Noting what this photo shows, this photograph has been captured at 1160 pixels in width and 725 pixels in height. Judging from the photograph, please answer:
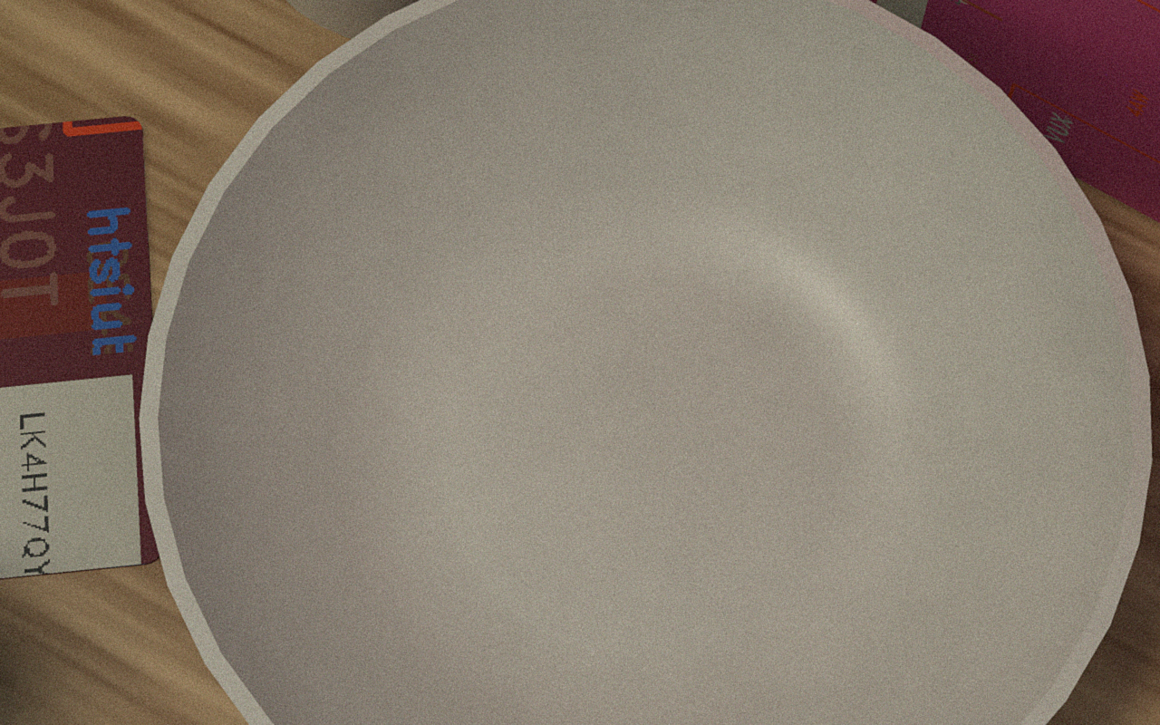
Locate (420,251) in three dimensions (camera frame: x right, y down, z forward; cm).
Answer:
(-2.8, -2.0, 45.1)

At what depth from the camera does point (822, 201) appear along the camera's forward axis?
0.452 m

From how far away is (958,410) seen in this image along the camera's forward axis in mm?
439

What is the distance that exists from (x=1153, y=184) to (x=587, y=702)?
13.6 cm

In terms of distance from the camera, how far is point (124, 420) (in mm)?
451

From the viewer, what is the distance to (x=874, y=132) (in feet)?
1.459

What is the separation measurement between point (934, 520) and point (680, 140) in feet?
0.267

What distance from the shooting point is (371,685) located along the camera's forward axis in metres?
0.419

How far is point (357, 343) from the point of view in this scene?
1.462 ft

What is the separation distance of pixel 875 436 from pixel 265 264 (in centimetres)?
11.0

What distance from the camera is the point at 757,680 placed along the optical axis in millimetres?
431

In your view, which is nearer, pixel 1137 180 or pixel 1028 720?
pixel 1028 720

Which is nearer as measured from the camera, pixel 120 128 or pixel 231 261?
pixel 231 261

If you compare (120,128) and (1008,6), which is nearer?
(1008,6)

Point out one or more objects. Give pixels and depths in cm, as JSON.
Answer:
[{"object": "bowl", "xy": [645, 381], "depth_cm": 44.9}]

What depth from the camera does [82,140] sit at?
0.469 metres

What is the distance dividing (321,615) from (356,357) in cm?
4.9

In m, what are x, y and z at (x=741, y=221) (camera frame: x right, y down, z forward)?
(0.029, -0.025, 0.457)
